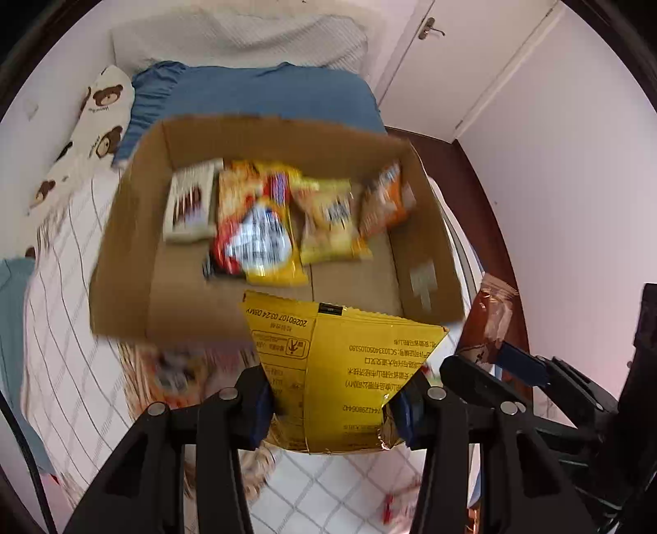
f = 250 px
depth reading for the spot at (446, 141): 1.92 meters.
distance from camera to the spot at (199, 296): 0.26 meters.
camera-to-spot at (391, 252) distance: 0.35 meters.
